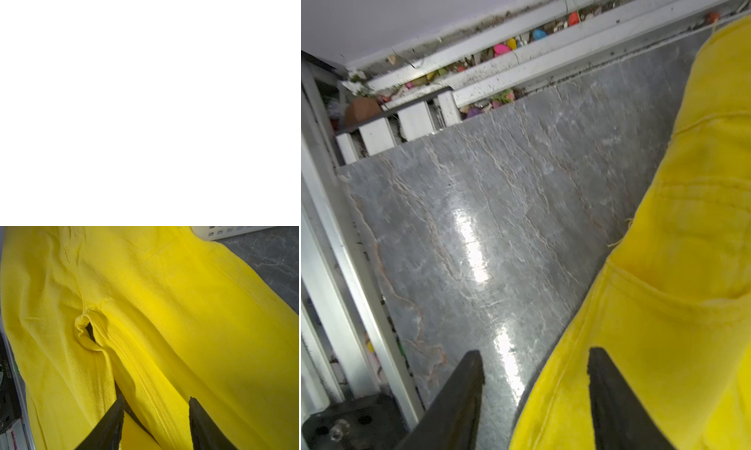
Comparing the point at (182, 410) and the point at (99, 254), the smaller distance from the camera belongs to the point at (182, 410).
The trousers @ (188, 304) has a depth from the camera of 162 mm.
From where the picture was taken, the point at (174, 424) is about 151 mm away.
